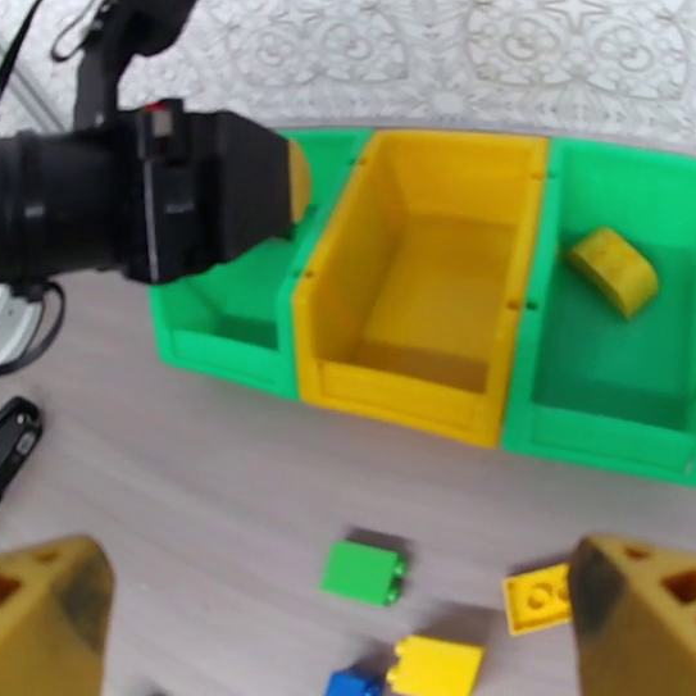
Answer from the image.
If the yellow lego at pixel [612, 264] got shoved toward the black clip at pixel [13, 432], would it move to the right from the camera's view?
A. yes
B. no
B
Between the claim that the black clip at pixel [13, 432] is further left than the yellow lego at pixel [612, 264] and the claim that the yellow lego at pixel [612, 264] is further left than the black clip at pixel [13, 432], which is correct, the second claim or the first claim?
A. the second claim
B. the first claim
B
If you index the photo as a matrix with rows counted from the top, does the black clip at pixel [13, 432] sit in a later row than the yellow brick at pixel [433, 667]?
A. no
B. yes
A
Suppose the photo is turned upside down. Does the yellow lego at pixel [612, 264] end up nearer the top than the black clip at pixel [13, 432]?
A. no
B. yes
A
